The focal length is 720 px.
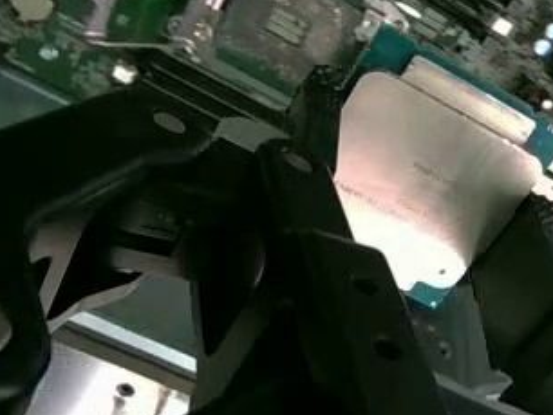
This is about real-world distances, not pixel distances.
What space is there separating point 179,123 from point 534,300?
0.07 metres

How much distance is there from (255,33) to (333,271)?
0.29m

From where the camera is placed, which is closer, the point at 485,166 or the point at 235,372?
the point at 235,372

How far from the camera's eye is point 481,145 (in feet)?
0.45

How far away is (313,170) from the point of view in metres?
0.11

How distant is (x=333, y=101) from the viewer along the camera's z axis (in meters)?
0.14

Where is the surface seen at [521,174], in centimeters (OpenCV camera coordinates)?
(4.9, -0.7, 13.9)

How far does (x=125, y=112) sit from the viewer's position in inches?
4.23

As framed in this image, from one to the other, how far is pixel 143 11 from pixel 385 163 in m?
0.26

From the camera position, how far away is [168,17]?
1.195 ft

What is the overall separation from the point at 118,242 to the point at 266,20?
0.27 metres

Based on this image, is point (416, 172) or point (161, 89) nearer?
point (416, 172)

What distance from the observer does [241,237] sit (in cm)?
10.6

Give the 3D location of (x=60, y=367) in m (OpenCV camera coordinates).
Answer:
(-0.131, 0.098, 0.455)

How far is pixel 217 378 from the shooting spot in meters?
0.10

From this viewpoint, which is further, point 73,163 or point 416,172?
point 416,172

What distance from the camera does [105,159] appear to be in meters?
0.10

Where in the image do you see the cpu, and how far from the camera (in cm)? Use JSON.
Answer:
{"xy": [432, 177], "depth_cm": 14.2}
